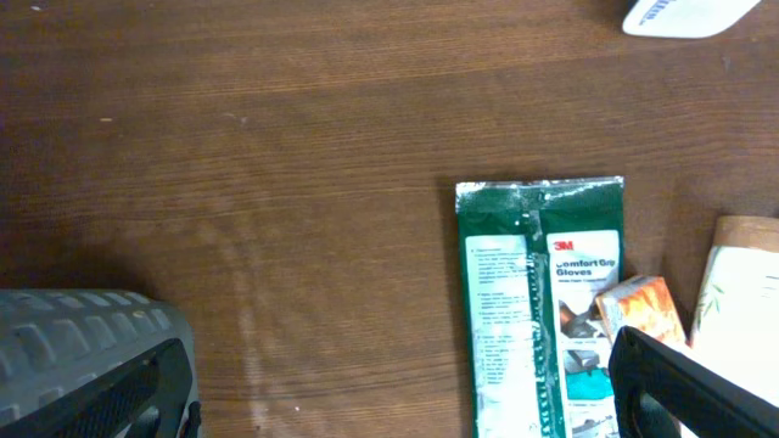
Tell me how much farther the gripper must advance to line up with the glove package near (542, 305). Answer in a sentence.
The axial distance from the jaws to the glove package near (542, 305) is 7.4 in.
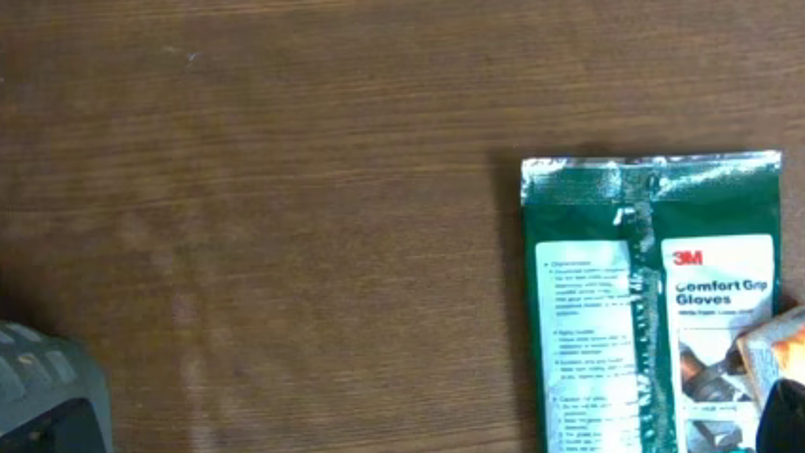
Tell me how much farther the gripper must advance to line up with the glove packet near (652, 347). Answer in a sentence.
The axial distance from the jaws to the glove packet near (652, 347) is 7.5 in.
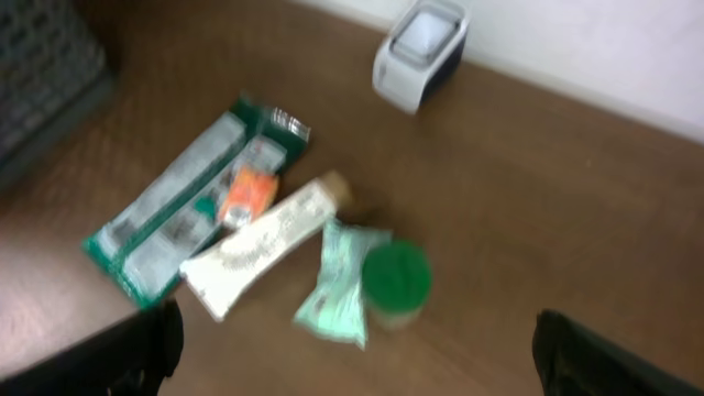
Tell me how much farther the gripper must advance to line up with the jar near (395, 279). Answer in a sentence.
The axial distance from the jaws to the jar near (395, 279) is 7.7 in.
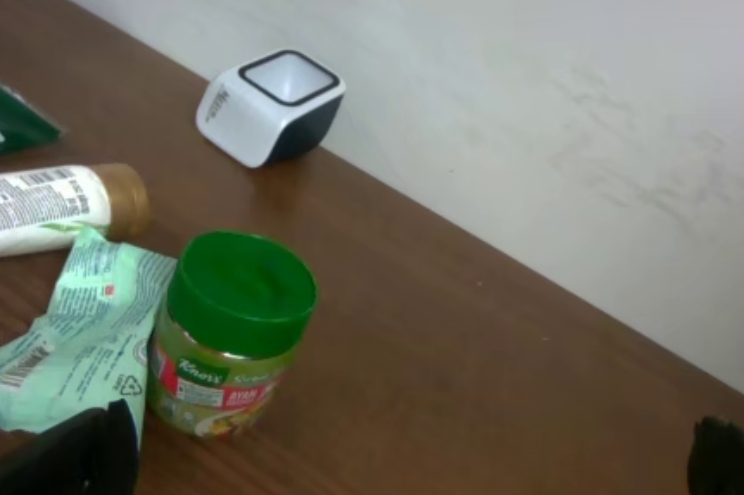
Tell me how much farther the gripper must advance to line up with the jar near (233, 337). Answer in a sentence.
The axial distance from the jaws to the jar near (233, 337) is 5.0 in.
